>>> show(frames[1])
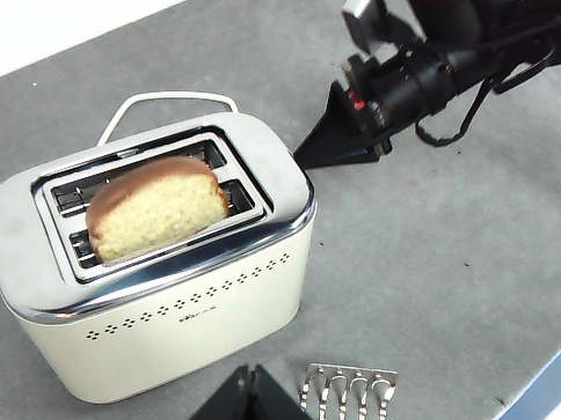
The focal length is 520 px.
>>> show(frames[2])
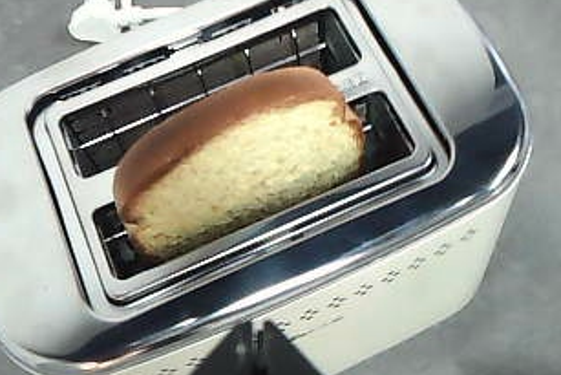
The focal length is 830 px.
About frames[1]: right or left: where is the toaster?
left
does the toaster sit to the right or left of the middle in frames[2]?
right
